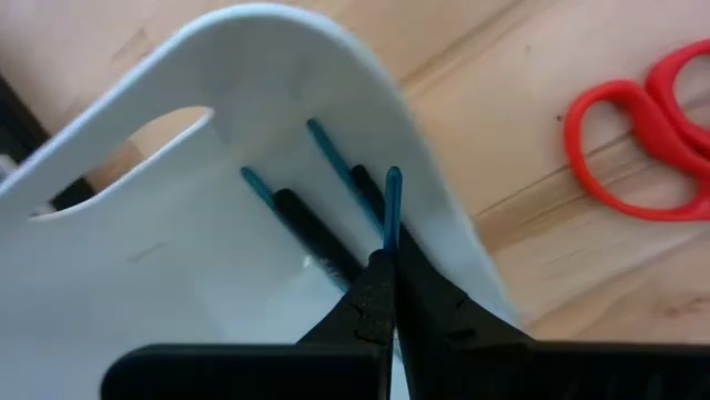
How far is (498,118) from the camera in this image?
123mm

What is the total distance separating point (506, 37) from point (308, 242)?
0.101 m

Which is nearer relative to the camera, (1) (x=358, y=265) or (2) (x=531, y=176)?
(2) (x=531, y=176)

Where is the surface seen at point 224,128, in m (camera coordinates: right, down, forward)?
(-0.052, -0.029, 0.139)

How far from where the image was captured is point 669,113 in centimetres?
10.8

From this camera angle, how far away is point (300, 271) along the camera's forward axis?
154 millimetres

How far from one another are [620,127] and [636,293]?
0.204 ft

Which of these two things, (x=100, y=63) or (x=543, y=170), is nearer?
(x=543, y=170)

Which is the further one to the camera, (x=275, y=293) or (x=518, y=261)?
(x=275, y=293)

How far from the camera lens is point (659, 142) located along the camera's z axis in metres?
0.111

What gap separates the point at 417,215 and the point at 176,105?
0.331 ft

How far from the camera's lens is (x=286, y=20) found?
0.122 m

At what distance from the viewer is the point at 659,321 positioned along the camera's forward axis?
132 mm

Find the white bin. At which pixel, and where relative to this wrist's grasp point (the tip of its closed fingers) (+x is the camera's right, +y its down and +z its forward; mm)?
(223, 245), offset (-69, -1, 48)

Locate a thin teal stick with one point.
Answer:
(391, 206)

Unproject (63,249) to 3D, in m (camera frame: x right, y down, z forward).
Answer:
(-0.129, 0.020, 0.156)

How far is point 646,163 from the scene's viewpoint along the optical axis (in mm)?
116

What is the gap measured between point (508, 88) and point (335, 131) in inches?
2.41

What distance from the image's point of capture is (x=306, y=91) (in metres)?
0.130
